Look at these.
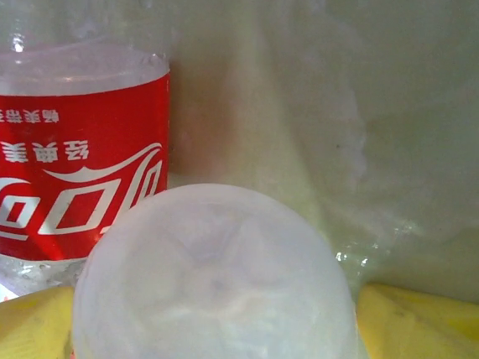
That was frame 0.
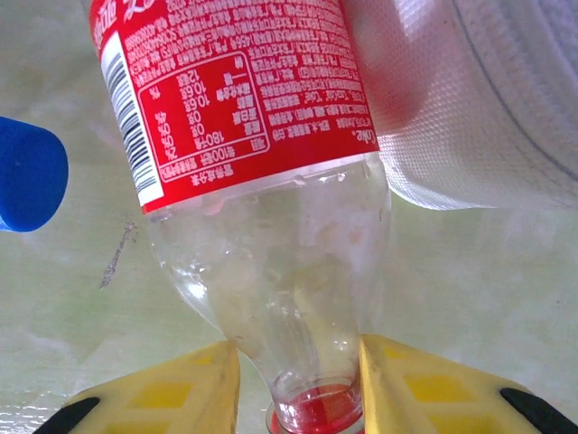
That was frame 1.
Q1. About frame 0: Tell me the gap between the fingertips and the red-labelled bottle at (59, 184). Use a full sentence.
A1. The Euclidean distance from the gripper fingertips to the red-labelled bottle at (59, 184) is 5.3 cm.

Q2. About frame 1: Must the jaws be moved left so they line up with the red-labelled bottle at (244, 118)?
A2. Yes.

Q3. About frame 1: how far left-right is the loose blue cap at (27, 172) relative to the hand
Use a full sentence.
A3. The left/right gap between the gripper fingers and the loose blue cap at (27, 172) measures 7.2 cm to the left.

